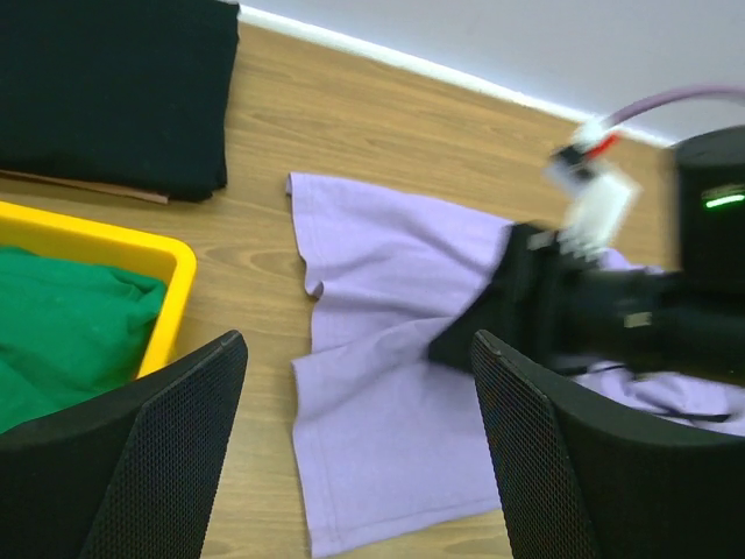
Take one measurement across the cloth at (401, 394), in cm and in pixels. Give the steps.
Physical span ≈ 29.7 cm
Edge pixels: (397, 192), (405, 531)
Span in pixels = √((405 − 397)² + (531 − 192)²) = 339 px
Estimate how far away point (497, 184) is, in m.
0.518
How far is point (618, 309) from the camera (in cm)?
25.1
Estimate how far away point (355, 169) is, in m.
0.464
